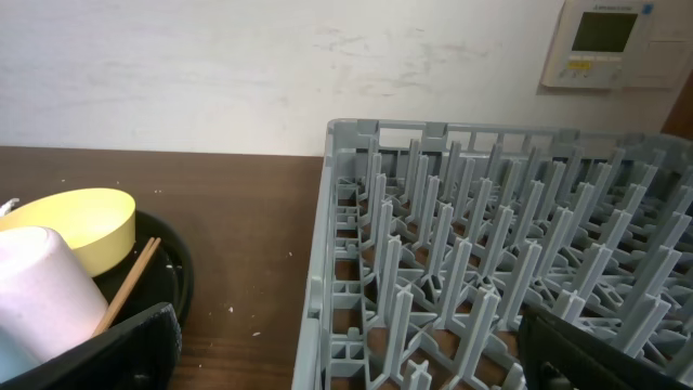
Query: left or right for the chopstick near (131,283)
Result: left
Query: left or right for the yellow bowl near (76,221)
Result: left
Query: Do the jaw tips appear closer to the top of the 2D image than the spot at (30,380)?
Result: yes
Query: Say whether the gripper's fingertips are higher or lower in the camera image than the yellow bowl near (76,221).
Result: lower
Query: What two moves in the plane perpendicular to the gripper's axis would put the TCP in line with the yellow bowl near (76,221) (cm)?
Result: 29.6 to the left, 11.6 down
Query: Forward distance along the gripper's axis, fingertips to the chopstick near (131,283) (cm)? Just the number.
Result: 18.4
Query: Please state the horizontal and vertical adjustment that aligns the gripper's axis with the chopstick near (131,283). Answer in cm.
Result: 19.6 to the left, 13.7 down
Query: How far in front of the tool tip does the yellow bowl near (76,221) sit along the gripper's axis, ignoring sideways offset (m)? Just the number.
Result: 0.262
